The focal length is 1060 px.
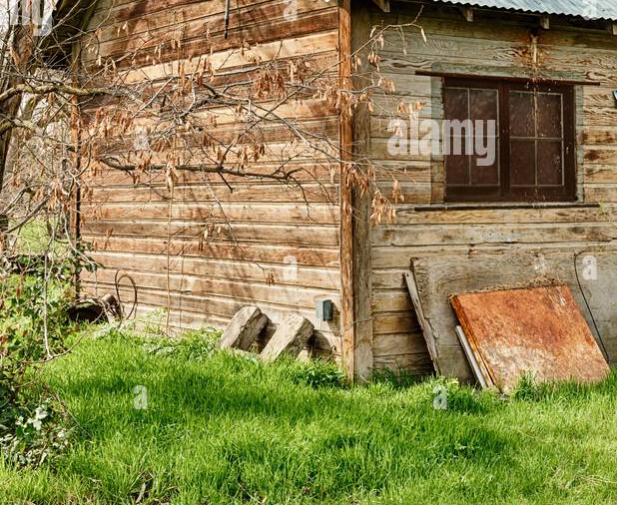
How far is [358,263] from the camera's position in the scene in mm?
9221

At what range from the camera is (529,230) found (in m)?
10.2

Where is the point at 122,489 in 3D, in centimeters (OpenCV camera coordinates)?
(-105, 135, 635)

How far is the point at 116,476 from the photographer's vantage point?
6425mm

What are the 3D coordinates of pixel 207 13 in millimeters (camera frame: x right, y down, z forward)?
(-1079, -2560, 11437)

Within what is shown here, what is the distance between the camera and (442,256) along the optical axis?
9702 mm

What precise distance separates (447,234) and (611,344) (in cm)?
217

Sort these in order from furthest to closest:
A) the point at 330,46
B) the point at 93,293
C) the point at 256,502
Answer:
1. the point at 93,293
2. the point at 330,46
3. the point at 256,502

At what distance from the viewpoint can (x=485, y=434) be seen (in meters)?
7.41

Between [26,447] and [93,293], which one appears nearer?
[26,447]

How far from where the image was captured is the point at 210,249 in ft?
37.6

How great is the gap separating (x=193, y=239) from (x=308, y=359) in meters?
2.96

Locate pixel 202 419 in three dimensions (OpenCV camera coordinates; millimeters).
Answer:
(-716, 1142, 7523)

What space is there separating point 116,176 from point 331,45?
4.51 metres

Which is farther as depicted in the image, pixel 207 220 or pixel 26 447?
pixel 207 220

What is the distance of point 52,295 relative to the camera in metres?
8.49

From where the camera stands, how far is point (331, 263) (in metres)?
9.53

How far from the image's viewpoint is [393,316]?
945 centimetres

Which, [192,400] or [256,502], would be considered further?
[192,400]

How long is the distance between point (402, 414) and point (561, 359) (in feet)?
7.62

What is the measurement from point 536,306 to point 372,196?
1.94 metres

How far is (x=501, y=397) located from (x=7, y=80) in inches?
186

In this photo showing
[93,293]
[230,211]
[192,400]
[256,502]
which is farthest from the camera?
[93,293]
